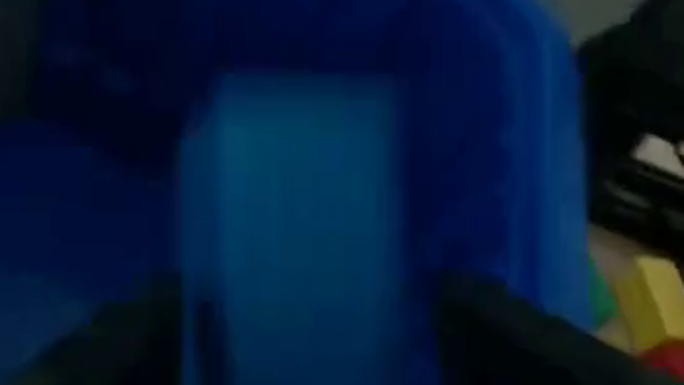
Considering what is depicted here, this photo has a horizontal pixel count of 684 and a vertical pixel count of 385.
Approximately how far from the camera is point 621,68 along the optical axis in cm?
43.3

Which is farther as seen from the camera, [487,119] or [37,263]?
[37,263]

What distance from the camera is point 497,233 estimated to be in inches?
8.05

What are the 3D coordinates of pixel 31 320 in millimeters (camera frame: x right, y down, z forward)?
(-153, 64, 308)

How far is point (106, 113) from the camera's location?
1.176ft

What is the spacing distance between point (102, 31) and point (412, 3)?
6.14 inches

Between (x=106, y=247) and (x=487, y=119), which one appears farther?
(x=106, y=247)

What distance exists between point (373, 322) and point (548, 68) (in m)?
0.17

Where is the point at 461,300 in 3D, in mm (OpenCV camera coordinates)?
(16, 15, 95)

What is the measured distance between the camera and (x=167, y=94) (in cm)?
34.1

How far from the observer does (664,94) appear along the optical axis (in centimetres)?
43.3

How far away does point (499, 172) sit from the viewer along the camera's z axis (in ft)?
0.72

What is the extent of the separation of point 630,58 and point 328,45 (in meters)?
0.22

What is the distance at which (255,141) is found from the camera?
103 mm

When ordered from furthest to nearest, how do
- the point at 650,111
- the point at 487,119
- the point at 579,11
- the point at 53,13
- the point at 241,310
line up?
the point at 579,11 > the point at 650,111 > the point at 53,13 > the point at 487,119 > the point at 241,310

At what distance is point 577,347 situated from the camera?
0.08 m

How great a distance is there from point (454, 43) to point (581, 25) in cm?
251.0

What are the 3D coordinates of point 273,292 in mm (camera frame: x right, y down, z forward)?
(-11, 16, 102)

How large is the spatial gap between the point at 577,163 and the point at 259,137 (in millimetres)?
147

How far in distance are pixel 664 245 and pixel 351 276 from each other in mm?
504

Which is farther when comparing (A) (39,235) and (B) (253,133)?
(A) (39,235)

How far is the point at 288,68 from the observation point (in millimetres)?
314

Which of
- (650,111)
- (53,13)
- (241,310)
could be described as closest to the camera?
(241,310)
